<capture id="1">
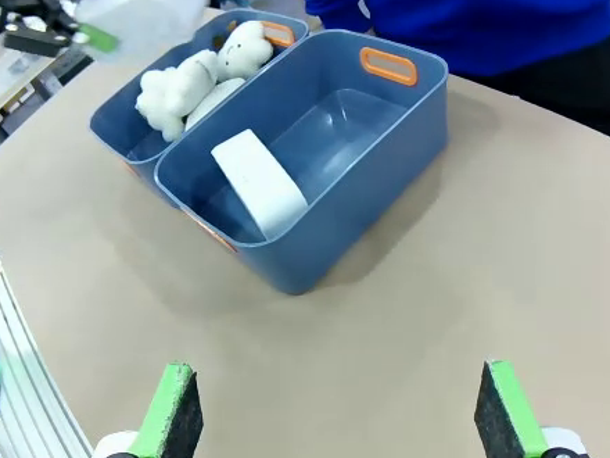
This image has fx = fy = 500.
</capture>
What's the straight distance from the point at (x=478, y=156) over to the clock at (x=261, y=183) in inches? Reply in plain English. About 9.3 inches.
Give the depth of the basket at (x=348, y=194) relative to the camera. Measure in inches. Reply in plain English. It's roughly 17.3 inches from the lens.
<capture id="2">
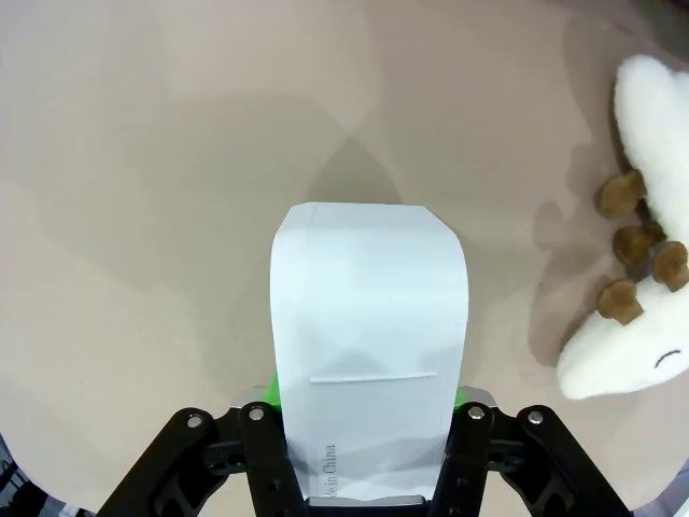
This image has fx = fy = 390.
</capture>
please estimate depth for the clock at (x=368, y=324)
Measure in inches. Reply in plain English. It's 3.3 inches away.
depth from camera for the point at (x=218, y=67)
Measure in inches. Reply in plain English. About 5.3 inches from the camera.
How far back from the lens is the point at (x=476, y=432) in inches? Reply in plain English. I'd say 3.6 inches.
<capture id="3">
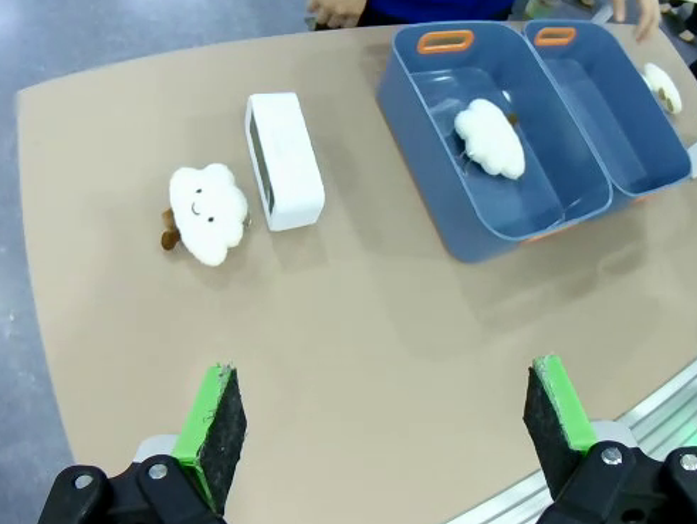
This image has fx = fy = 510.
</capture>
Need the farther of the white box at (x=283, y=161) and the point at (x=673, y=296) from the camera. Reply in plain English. The point at (x=673, y=296), by depth.
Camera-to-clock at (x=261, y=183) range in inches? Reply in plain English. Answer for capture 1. The depth is 18.2 inches.
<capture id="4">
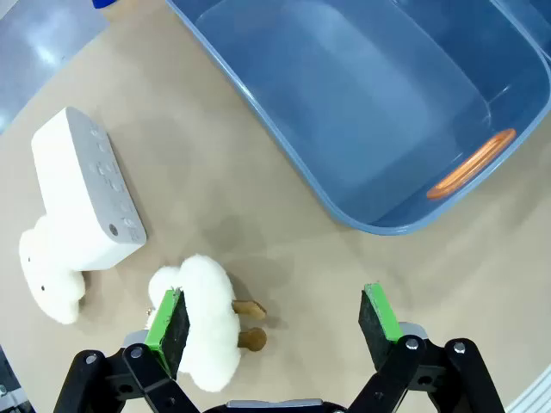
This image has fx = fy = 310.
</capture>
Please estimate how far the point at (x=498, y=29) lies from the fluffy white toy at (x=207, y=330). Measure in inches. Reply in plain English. approx 12.3 inches
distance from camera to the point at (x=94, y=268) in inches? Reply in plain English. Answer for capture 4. 8.6 inches or so.
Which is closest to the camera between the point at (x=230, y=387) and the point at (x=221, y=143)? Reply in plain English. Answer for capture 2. That's the point at (x=221, y=143).
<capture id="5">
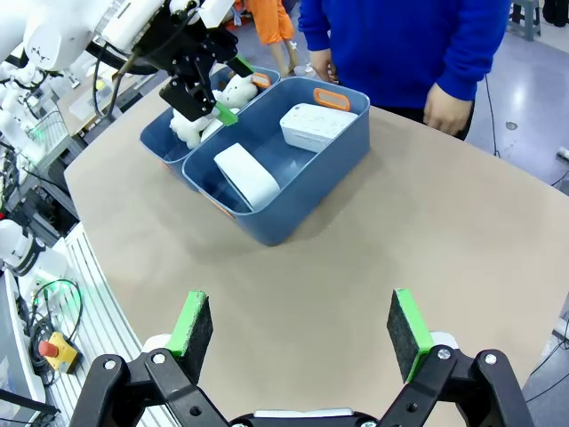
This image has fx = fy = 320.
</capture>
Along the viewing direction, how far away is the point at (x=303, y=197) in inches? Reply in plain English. 17.8 inches, roughly.
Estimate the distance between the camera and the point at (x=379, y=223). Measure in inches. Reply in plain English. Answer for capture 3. I'd estimate 22.0 inches.
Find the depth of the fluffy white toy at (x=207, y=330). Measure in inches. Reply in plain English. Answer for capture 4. It's 7.9 inches away.
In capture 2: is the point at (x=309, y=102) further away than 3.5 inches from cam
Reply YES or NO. YES
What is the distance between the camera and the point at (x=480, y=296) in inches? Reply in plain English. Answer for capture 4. Approximately 8.7 inches.
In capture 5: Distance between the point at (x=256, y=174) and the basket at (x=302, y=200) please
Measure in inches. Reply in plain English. About 3.0 inches, straight-line.
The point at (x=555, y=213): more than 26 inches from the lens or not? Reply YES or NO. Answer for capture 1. NO
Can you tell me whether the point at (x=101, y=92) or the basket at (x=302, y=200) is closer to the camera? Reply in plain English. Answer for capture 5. The basket at (x=302, y=200), it seems.
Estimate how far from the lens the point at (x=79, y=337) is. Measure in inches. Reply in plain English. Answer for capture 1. Roughly 21.0 inches from the viewpoint.
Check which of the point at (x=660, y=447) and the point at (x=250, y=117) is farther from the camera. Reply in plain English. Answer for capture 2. The point at (x=660, y=447).
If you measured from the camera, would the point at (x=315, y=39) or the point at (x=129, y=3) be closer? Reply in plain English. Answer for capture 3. The point at (x=315, y=39), by the look of it.
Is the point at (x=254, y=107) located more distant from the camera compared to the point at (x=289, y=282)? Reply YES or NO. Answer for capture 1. YES
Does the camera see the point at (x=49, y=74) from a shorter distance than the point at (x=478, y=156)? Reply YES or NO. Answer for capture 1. NO
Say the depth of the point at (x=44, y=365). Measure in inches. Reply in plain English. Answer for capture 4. About 10.1 inches.
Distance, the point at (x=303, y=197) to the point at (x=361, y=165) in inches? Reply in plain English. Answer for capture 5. approx 5.3 inches
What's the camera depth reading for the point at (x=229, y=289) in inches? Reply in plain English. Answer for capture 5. Its depth is about 18.1 inches.
